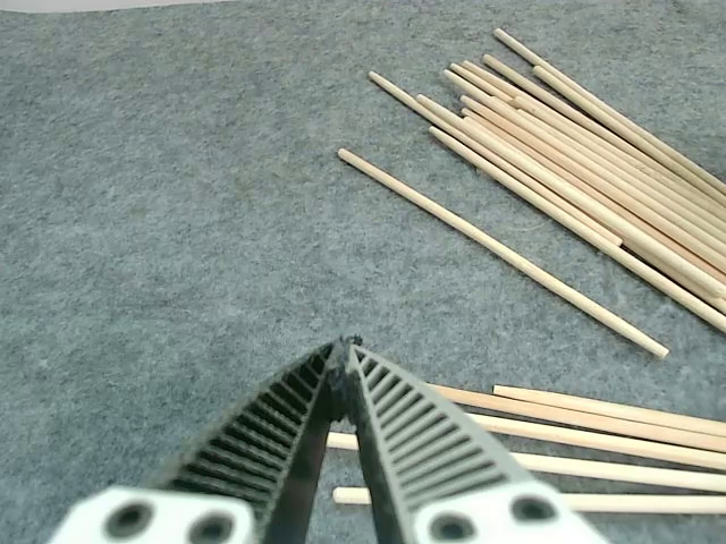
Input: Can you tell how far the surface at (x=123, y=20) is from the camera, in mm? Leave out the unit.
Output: 428
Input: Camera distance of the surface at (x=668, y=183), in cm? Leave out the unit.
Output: 26.1
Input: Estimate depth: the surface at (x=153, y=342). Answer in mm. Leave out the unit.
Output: 241
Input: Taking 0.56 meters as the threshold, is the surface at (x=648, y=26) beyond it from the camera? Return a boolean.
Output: false
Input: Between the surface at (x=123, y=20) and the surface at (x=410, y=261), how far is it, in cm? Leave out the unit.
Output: 34.9
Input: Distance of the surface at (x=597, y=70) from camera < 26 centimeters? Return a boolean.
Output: false
